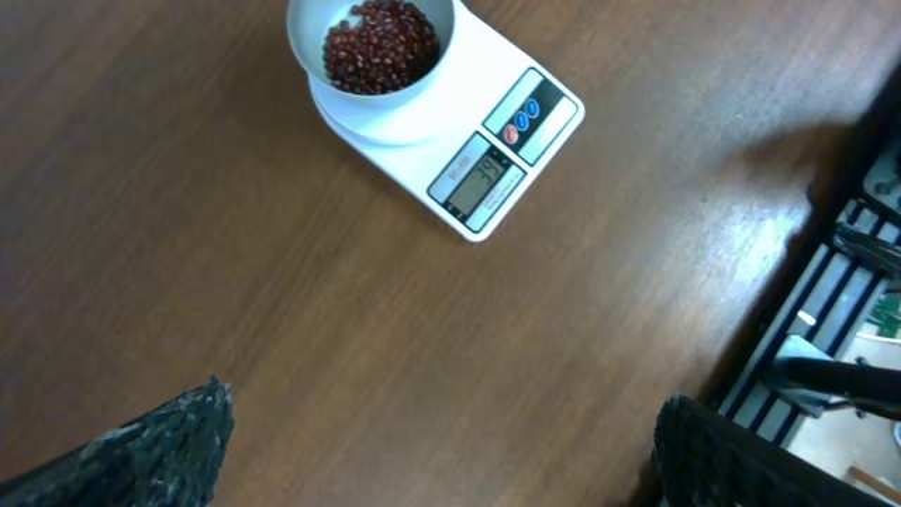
Tell me whether the jaws would still fall short of the dark rack near x=831, y=295 once pushed 10 cm along their axis.
A) No B) Yes
=> B
Estimate how far the dark rack near x=831, y=295 sits to the left or right of the gripper tips.
A) right 30.9 cm B) left 30.9 cm
=> A
